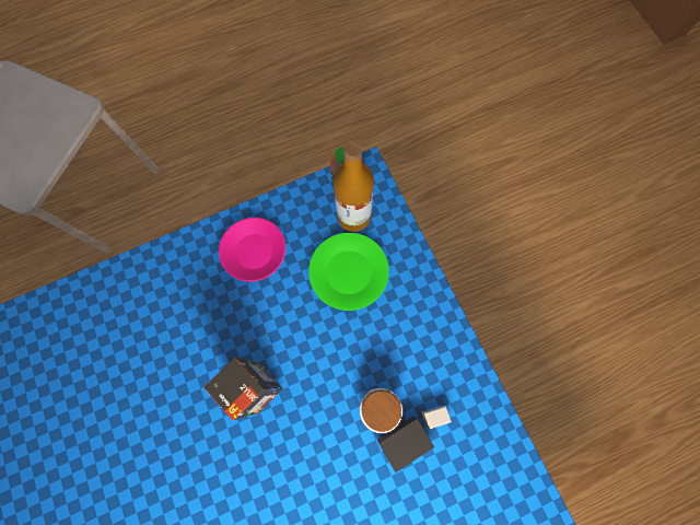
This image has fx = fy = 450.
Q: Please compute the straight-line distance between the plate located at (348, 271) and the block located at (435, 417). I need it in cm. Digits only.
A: 34
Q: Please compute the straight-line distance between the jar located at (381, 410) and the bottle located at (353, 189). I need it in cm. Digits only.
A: 40
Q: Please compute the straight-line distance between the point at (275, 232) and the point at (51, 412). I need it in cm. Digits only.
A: 58
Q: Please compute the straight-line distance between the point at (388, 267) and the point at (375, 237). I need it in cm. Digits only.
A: 8
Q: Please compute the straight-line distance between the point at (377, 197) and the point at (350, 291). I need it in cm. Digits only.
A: 23
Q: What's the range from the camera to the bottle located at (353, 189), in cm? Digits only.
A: 81
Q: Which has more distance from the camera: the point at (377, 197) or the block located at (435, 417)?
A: point at (377, 197)
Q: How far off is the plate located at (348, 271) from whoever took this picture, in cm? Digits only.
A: 98
